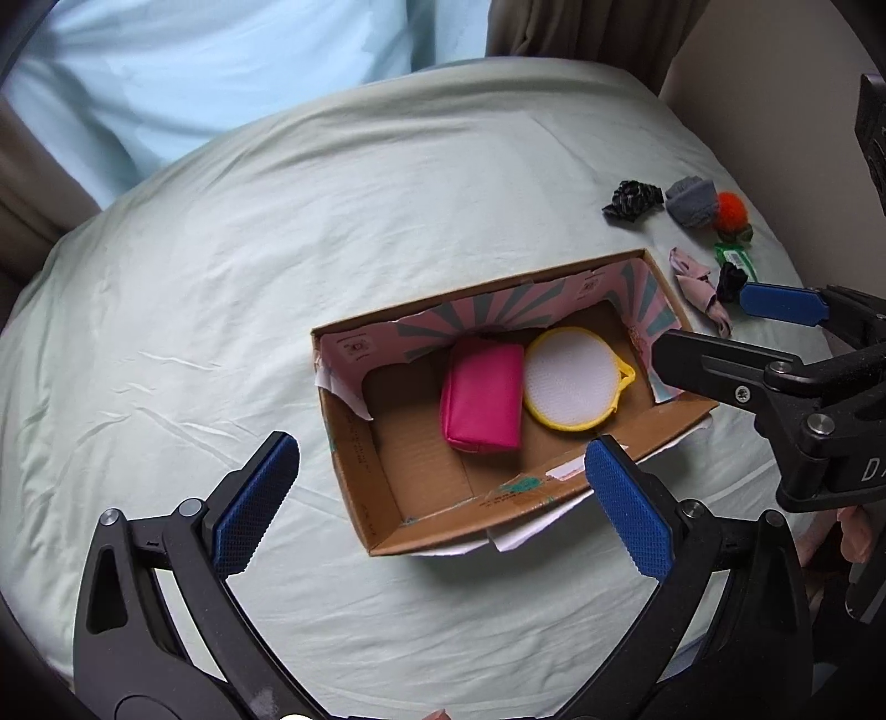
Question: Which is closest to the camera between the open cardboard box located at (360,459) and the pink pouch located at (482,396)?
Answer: the open cardboard box

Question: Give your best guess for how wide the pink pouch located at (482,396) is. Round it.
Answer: around 3 inches

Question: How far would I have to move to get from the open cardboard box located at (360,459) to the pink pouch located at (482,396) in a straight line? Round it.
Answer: around 4 inches

